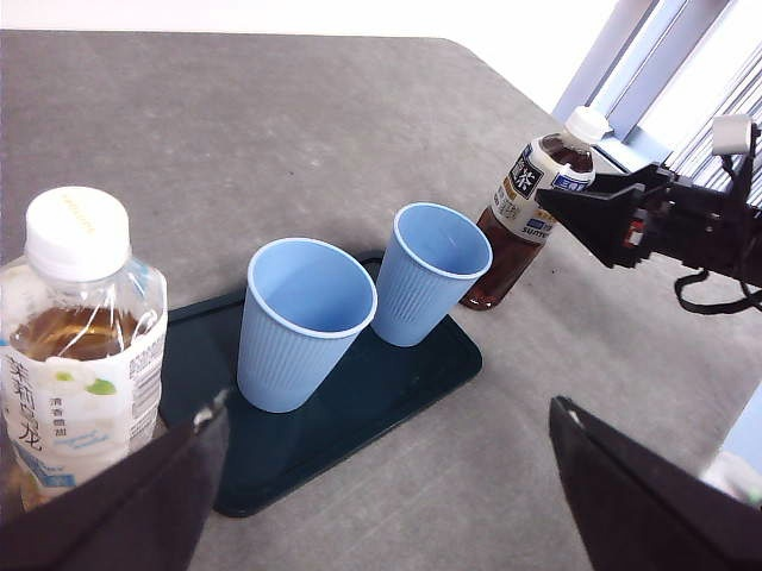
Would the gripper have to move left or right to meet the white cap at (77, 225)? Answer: Left.
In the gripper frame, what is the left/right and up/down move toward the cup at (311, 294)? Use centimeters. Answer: Left: 5.7 cm, down: 7.0 cm.
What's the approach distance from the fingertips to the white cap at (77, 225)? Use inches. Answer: 2.6 in.
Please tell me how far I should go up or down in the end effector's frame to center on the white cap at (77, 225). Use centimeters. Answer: Up: 2.8 cm.
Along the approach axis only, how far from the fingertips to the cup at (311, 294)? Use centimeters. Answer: 25.5 cm.
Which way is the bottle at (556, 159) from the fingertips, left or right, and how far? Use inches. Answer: Right: 5.2 in.
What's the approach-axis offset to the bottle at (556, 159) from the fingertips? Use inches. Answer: 13.4 in.
